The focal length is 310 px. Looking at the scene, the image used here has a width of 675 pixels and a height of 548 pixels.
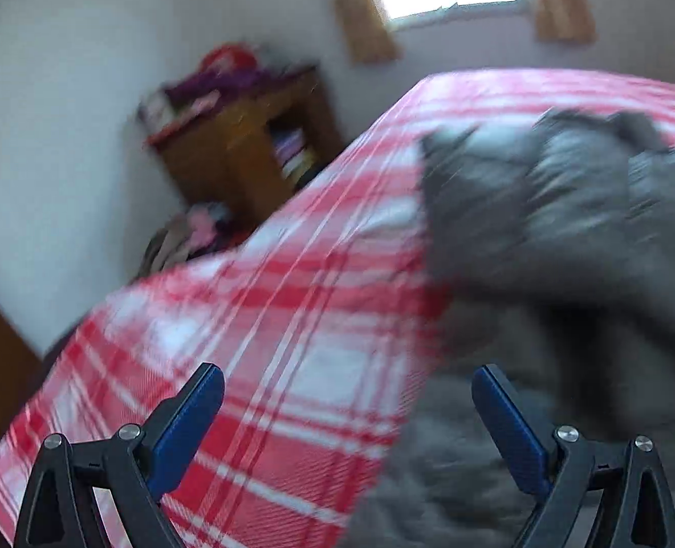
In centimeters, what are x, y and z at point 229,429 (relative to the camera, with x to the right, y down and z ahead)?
(-6.9, 9.9, 17.2)

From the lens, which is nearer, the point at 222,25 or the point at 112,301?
the point at 112,301

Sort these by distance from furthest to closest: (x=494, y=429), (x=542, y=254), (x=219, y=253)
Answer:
(x=219, y=253) → (x=542, y=254) → (x=494, y=429)

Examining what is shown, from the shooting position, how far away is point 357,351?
0.631ft

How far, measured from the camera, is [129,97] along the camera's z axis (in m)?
1.240

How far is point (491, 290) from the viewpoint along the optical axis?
0.150 metres

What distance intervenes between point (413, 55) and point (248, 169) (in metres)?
1.287

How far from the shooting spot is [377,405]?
0.521 ft

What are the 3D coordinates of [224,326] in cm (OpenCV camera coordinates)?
(-9.9, 4.6, 25.7)

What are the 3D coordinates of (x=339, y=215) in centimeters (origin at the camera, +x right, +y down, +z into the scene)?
(0.2, -6.6, 34.6)

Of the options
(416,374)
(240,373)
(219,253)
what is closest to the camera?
(416,374)

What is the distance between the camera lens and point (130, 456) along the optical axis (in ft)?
0.177

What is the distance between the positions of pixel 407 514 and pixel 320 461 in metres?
0.063

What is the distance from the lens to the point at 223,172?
4.514 ft

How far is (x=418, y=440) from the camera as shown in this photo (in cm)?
11.3

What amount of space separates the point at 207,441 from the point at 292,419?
62 millimetres

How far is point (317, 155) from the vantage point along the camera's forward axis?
199.2 centimetres

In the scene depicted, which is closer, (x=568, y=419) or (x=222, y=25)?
(x=568, y=419)

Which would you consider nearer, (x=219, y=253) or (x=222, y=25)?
(x=219, y=253)

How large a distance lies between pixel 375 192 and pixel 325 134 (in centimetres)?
181.7

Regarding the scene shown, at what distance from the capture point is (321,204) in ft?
1.270

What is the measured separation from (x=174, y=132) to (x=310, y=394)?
5.195 ft

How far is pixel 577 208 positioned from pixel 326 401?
0.190 m
